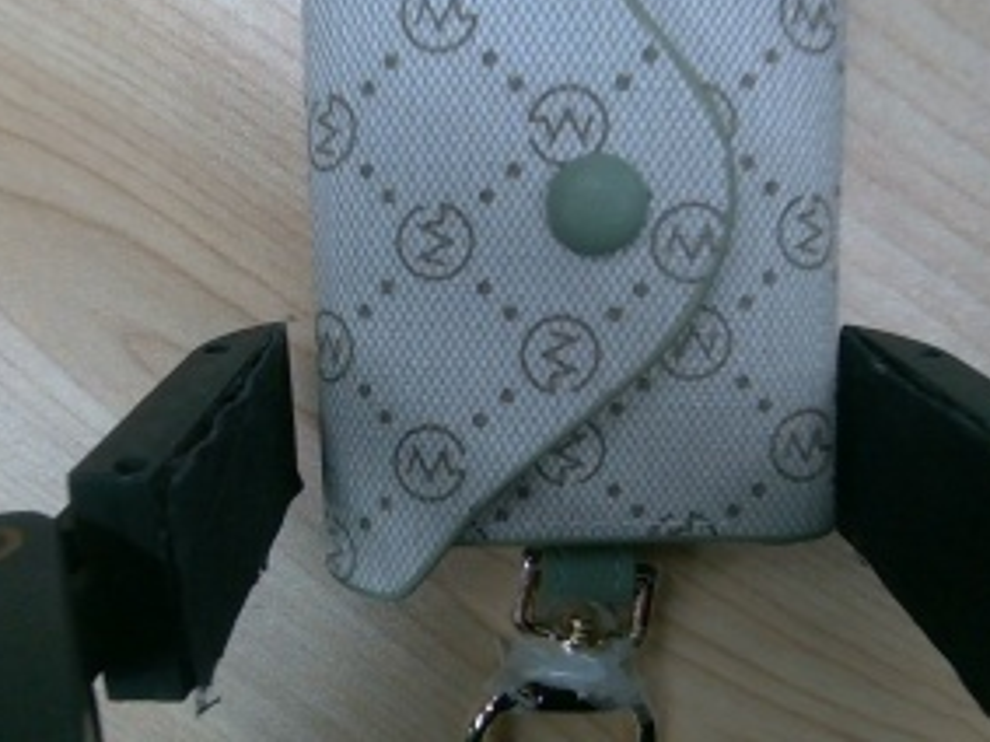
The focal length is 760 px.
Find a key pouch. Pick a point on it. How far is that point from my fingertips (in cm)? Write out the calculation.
Where the fingertips would meet: pixel (552, 365), depth ~ 11.2 cm
Key pouch: pixel (578, 54), depth ~ 7.9 cm
Forward = object depth - fingertip depth = 7.9 - 11.2 = -3.3 cm
Right of the fingertips ~ 0.0 cm
Down from the fingertips ~ -3.4 cm
Straight-line distance = sqrt(forward**2 + right**2 + down**2) = sqrt((-3.3)**2 + 0.0**2 + (-3.4)**2) = 4.7 cm
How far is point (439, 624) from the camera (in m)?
0.112
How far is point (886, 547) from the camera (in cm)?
7.6
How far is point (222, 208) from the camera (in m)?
0.109
